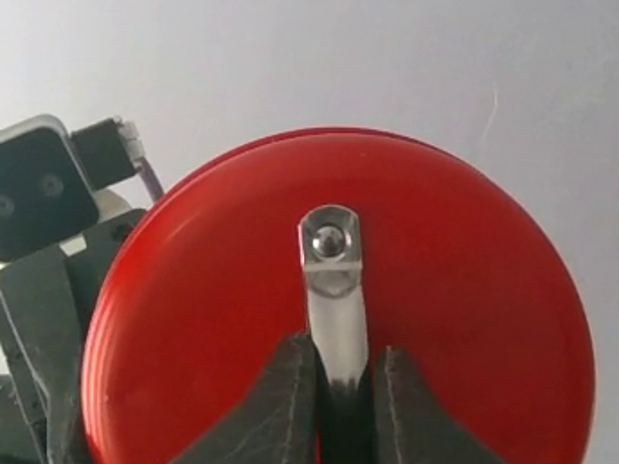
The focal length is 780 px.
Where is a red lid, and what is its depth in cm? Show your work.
Location: (472, 303)
Opposite edges: (95, 308), (579, 304)
Size in pixels = √((579 − 95)² + (308 − 304)²) = 484 px
Actual size ≈ 9.5 cm
Depth = focal length × actual size / size in pixels = 780 × 9.5 / 484 = 15.3 cm
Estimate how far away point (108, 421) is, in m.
0.153
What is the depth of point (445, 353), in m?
0.150
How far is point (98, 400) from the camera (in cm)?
15.3
